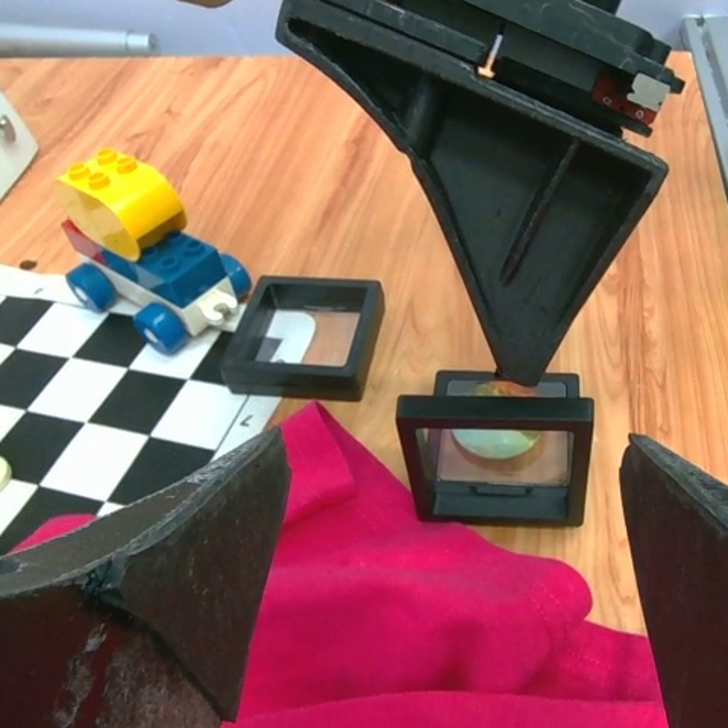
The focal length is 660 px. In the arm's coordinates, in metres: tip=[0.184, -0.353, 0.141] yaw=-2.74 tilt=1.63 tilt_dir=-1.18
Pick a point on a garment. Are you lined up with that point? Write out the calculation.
Garment: pixel (423, 628)
Going straight down, the gripper lands at: (482, 600)
Error right in the image ≈ -0.019 m
Error up in the image ≈ -0.007 m
Image right, in the arm's axes = (cos(yaw), sin(yaw)) = (cos(-2.74), sin(-2.74)) = (-0.920, -0.391)
Image up, in the arm's axes = (-sin(yaw), cos(yaw)) = (0.391, -0.920)
Move = error right × image right + error up × image up = -0.019 × (-0.920, -0.391) + (-0.007) × (0.391, -0.920) = (0.015, 0.014) m
New position = tip + move = (0.184, -0.353) + (0.015, 0.014) = (0.199, -0.339) m
Length of the move = √(0.015² + 0.014²) = 0.021 m
Lined up (within 0.02 m)? 0.021 ≥ 0.02, so no
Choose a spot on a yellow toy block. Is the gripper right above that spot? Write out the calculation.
Yellow toy block: pixel (120, 200)
Going straight down, the gripper lands at: (482, 600)
Error right in the image ≈ -0.165 m
Error up in the image ≈ 0.180 m
Image right, in the arm's axes = (cos(yaw), sin(yaw)) = (cos(-2.74), sin(-2.74)) = (-0.920, -0.391)
Image up, in the arm's axes = (-sin(yaw), cos(yaw)) = (0.391, -0.920)
Move = error right × image right + error up × image up = -0.165 × (-0.920, -0.391) + 0.180 × (0.391, -0.920) = (0.222, -0.101) m
New position = tip + move = (0.184, -0.353) + (0.222, -0.101) = (0.406, -0.454) m
Length of the move = √(0.222² + (-0.101)²) = 0.244 m
Lined up (within 0.02 m)? 0.244 ≥ 0.02, so no
